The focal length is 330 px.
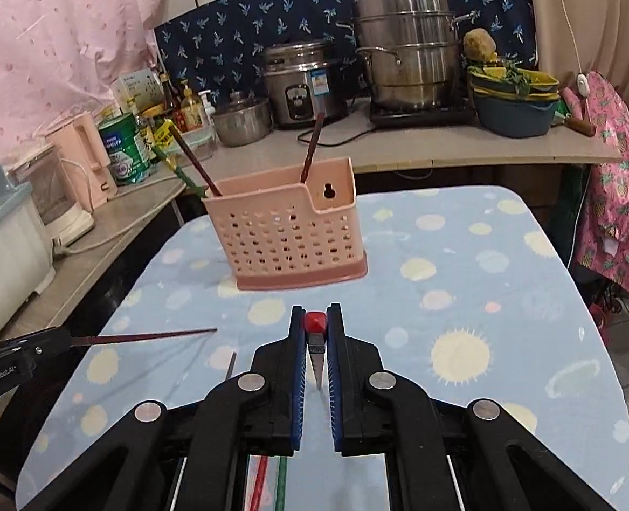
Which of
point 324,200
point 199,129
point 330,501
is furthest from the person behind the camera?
point 199,129

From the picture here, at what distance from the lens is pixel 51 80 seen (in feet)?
2.08

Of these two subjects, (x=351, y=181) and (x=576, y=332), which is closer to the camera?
(x=576, y=332)

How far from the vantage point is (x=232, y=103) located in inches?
36.09

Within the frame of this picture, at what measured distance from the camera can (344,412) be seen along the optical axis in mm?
69

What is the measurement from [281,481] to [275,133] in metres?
0.94

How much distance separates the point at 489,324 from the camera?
1.069ft

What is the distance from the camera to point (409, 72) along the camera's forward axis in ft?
2.30

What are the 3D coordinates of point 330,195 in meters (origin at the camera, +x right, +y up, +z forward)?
(0.021, 0.080, 0.443)

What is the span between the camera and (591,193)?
0.65 metres

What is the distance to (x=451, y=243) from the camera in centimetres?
45.2

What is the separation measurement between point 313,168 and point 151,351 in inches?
12.89

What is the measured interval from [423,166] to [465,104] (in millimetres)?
316

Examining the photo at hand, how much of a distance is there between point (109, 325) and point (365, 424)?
0.53m

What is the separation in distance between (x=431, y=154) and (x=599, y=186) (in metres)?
0.49

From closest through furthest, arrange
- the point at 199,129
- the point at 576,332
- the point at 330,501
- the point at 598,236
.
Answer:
the point at 330,501 → the point at 576,332 → the point at 598,236 → the point at 199,129

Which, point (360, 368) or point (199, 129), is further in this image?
point (199, 129)

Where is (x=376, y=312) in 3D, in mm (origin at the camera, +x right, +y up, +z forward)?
(72, -68, 384)

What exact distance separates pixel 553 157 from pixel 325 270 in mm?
553

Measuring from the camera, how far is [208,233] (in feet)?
2.10

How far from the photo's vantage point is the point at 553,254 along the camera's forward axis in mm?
378

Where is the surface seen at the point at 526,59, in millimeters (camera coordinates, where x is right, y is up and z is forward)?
(691, 625, 780)

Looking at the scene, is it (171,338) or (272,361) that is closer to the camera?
(272,361)
